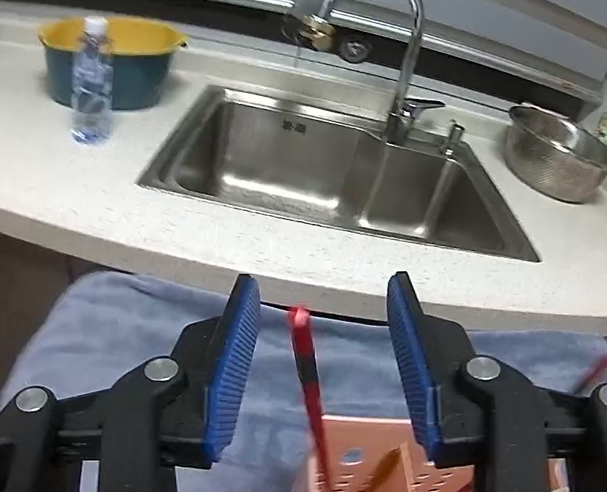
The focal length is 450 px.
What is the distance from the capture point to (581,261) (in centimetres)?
61.9

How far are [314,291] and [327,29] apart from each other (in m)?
0.40

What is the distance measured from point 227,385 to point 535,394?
5.8 centimetres

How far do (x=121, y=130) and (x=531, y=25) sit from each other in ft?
2.95

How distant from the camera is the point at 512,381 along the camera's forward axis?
0.243 feet

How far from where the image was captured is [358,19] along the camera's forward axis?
0.86 m

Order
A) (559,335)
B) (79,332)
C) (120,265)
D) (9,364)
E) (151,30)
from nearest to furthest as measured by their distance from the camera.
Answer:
1. (79,332)
2. (120,265)
3. (559,335)
4. (9,364)
5. (151,30)

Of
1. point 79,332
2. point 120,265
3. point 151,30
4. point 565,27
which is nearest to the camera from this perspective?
point 79,332

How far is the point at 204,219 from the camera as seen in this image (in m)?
0.52

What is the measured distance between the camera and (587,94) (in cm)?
92.5

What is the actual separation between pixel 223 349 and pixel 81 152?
57.3 cm

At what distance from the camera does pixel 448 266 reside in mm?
543

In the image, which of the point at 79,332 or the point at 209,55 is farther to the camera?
the point at 209,55

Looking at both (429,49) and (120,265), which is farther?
(429,49)

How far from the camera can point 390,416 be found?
414 millimetres

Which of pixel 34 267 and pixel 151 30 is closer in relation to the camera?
pixel 34 267

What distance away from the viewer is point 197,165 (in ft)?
2.40

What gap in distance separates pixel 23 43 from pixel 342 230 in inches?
35.39

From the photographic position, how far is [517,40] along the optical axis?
0.87 metres

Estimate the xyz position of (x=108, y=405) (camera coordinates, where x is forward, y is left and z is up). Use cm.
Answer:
(7.3, 3.5, -3.0)

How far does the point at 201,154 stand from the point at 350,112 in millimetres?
341

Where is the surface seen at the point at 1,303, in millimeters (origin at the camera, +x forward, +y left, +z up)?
(549, 441, -104)

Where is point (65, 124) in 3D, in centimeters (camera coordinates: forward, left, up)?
(61.1, 37.4, 17.5)
